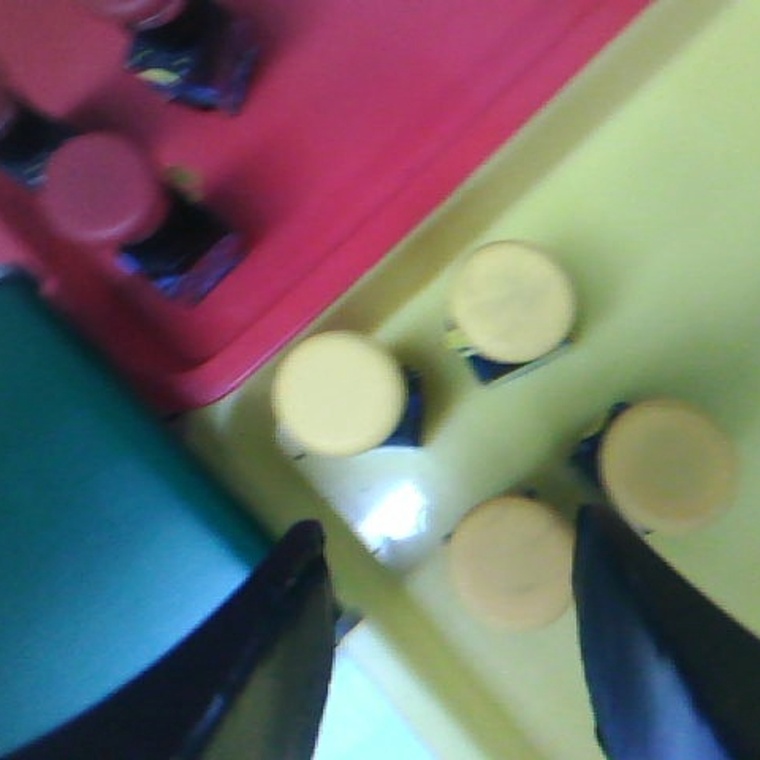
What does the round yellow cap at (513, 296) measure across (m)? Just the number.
0.037
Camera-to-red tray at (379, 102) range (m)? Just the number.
0.324
